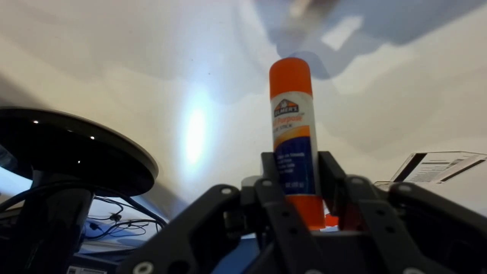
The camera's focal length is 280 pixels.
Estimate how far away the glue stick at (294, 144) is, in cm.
16.3
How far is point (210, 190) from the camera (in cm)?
12.0
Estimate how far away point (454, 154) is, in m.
0.32
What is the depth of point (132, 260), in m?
0.08
